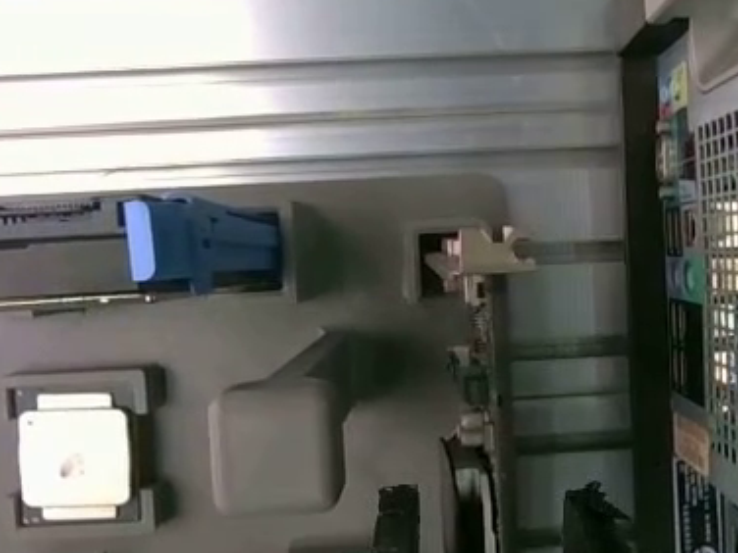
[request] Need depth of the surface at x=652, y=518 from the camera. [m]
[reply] About 0.297 m from the camera.
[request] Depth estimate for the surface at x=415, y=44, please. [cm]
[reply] Roughly 31.8 cm.
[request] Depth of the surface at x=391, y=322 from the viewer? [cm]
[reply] I'd say 31.8 cm.
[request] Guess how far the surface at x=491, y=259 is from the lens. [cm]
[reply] Approximately 19.3 cm.
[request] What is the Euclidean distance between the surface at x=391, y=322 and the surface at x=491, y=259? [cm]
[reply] I'd say 12.9 cm.
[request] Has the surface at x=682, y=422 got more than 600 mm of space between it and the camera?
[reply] no
